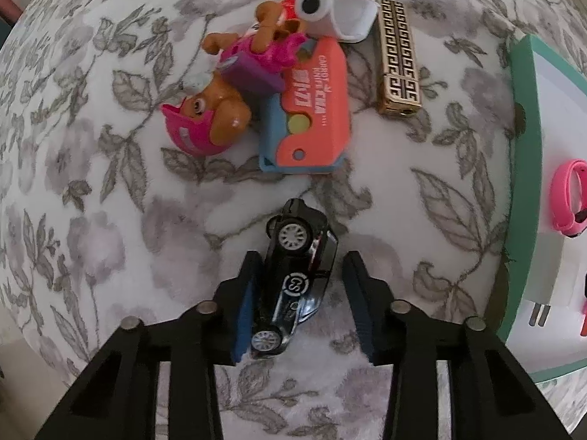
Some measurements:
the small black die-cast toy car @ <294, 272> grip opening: 3 cm
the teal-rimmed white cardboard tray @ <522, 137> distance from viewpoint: 12 cm
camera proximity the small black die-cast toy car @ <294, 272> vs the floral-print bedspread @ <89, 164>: the small black die-cast toy car
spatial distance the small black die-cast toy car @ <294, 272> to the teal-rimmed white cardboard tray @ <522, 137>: 16 cm
